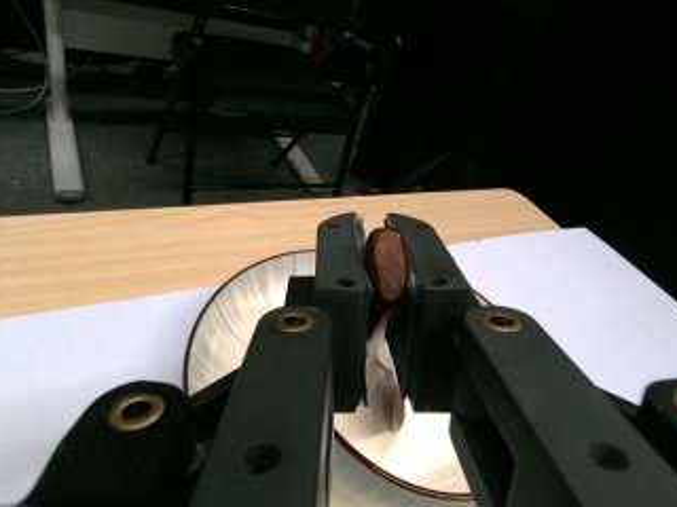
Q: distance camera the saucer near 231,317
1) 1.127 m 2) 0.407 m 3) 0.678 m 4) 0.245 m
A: 4
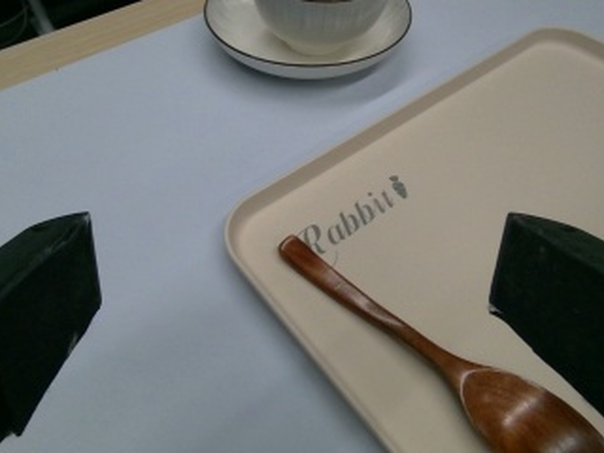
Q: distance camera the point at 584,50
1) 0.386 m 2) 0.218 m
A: 1
